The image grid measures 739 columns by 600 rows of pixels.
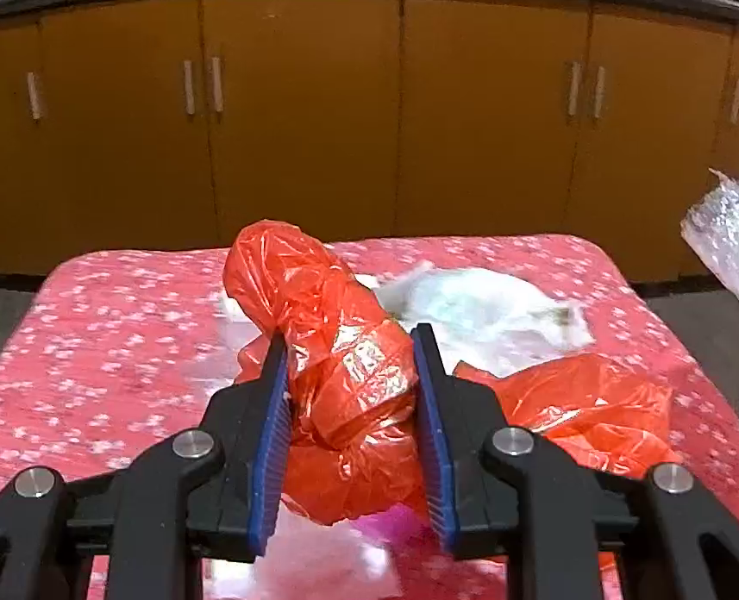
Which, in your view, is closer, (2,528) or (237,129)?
(2,528)

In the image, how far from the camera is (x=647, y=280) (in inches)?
47.85

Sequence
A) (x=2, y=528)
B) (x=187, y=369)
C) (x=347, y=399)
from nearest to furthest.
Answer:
(x=2, y=528), (x=347, y=399), (x=187, y=369)

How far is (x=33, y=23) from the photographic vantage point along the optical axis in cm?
81.7

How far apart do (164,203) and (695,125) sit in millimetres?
1183

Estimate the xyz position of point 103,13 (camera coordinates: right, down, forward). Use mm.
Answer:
(-520, -534, 821)

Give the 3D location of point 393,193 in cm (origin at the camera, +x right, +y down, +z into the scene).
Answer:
(4.9, -21.4, 105.8)

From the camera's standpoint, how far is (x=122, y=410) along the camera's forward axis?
325 millimetres

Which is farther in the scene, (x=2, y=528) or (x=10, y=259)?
(x=10, y=259)

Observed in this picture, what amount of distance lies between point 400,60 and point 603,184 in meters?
0.517

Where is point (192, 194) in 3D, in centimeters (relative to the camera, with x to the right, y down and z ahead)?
(-36.8, -21.2, 104.7)

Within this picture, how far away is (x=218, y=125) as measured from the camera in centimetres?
96.4

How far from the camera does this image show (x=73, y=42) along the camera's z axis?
33.42 inches

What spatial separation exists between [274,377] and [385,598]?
7.42 inches

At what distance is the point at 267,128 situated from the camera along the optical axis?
0.972m

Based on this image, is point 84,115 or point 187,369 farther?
point 84,115

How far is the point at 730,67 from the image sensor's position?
89.4 cm

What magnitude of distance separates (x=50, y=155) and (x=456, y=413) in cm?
119.1

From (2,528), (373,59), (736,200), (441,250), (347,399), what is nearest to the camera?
(2,528)

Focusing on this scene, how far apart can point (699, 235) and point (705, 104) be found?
3.251ft

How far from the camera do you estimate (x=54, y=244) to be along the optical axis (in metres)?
1.114

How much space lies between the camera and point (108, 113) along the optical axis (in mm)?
938

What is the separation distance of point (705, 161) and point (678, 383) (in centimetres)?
95.1
